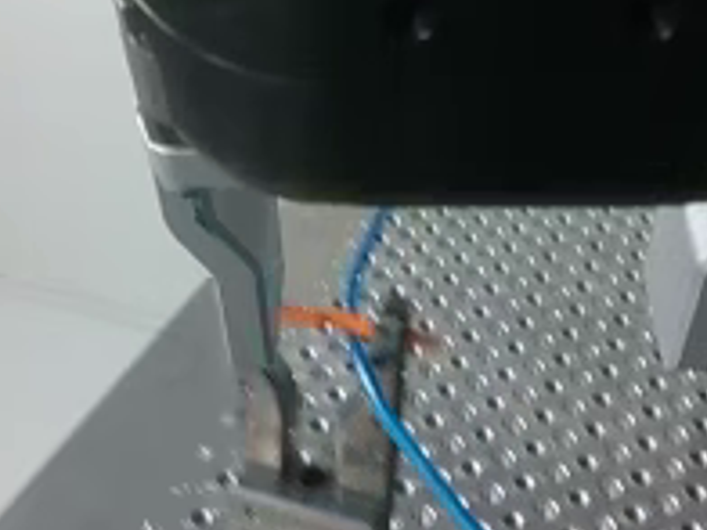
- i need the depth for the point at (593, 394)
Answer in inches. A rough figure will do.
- About 17 in
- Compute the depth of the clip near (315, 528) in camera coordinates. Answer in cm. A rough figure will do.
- About 21 cm
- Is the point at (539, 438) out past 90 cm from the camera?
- No
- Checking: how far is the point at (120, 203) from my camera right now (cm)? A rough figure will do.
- About 151 cm
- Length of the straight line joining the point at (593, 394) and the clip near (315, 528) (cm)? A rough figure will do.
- About 25 cm
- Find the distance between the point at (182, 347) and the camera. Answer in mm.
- About 452 mm
